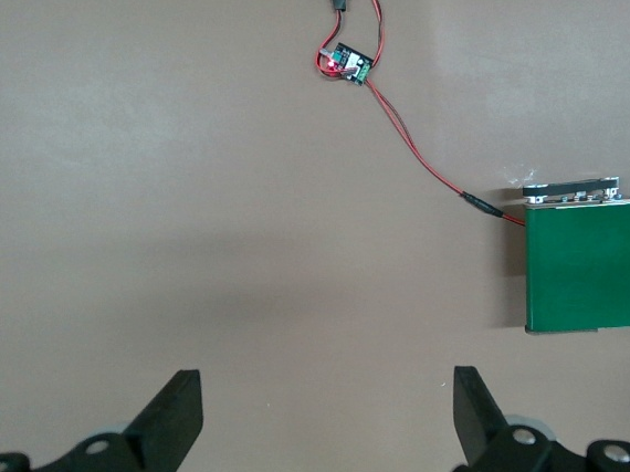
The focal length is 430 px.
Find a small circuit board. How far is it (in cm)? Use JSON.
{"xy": [355, 64], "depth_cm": 52.8}
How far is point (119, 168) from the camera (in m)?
0.57
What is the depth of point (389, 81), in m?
0.54
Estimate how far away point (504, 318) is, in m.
0.58
